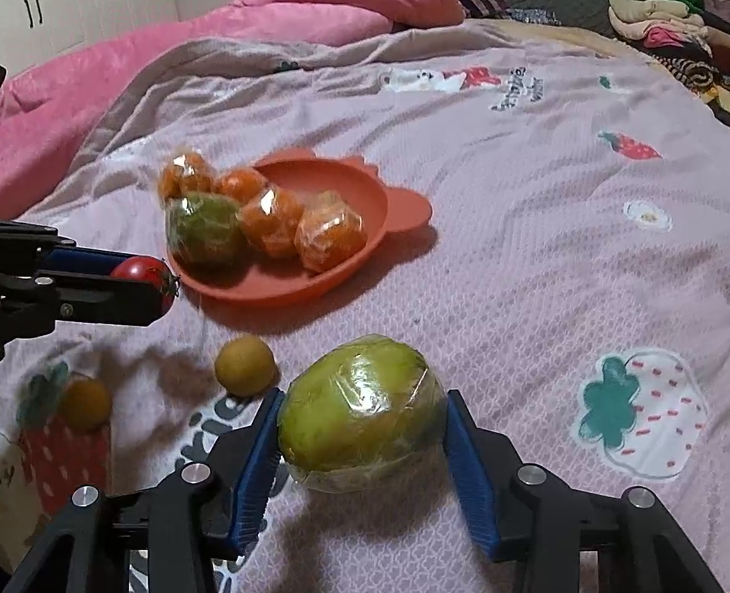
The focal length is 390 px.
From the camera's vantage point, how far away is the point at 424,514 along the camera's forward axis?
0.11 m

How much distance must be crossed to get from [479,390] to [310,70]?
1.709 ft

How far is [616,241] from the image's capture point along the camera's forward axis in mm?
186

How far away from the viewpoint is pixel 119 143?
1.233ft

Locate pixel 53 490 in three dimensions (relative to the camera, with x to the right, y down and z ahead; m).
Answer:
(-0.151, 0.093, 0.124)

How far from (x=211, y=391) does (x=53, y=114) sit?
0.48 meters

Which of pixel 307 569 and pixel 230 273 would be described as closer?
pixel 307 569

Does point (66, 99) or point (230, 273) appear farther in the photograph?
point (66, 99)

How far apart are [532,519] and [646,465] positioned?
83mm

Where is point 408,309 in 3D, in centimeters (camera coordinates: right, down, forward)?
(2.0, 0.6, 17.4)

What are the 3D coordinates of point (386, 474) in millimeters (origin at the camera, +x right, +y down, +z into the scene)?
(6, 46, 92)

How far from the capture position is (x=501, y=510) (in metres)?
0.07

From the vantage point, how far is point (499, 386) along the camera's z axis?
0.14 meters

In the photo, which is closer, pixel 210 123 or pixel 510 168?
pixel 510 168

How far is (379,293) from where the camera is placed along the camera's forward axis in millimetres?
184

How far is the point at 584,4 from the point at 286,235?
6.592 ft

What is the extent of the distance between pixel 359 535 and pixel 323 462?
0.04 metres

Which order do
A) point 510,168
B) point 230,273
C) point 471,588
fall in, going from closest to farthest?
1. point 471,588
2. point 230,273
3. point 510,168

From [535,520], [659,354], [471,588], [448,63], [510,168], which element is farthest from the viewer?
[448,63]

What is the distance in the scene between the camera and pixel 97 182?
1.093 ft

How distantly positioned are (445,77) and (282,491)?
19.97 inches

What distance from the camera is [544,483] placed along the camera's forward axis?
7.1 centimetres

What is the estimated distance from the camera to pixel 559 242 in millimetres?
192
